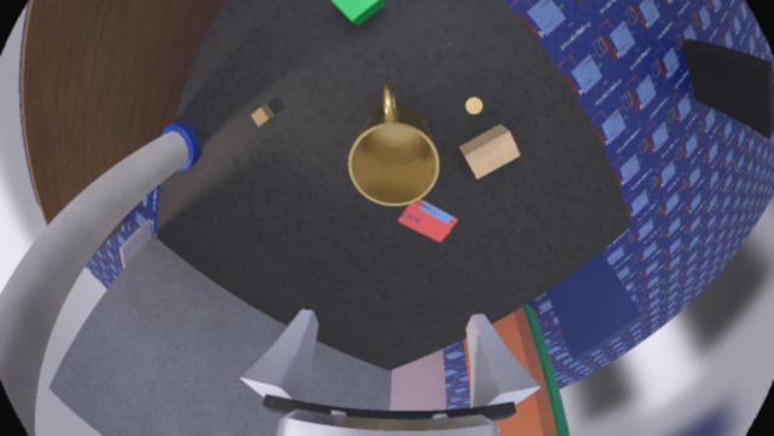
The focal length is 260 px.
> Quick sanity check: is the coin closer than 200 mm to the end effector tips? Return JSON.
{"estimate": false}
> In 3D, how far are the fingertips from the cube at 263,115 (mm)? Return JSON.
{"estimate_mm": 323}
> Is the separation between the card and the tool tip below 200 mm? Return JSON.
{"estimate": false}
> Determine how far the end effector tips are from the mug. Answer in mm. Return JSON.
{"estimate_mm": 274}
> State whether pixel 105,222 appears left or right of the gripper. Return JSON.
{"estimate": "left"}
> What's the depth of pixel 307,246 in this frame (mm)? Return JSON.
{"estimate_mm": 469}
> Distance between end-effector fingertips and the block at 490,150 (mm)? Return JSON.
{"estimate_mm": 268}
